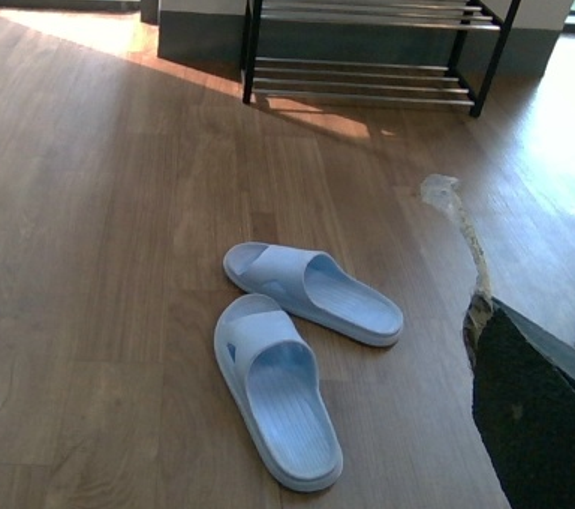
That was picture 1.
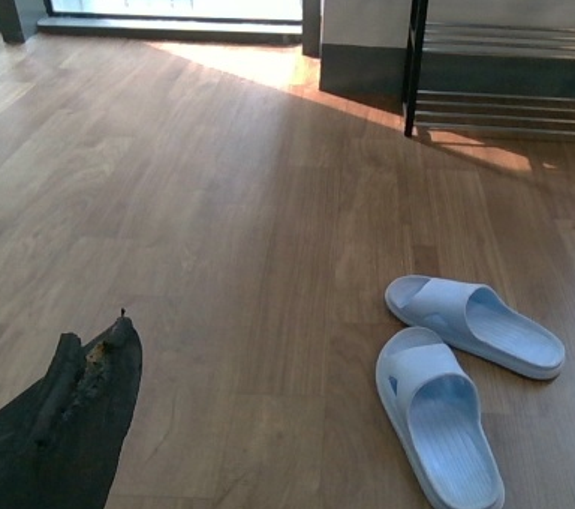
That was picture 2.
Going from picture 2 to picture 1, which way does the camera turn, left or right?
right
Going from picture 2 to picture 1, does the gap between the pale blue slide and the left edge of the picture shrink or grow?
shrink
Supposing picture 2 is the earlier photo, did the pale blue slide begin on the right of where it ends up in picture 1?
yes
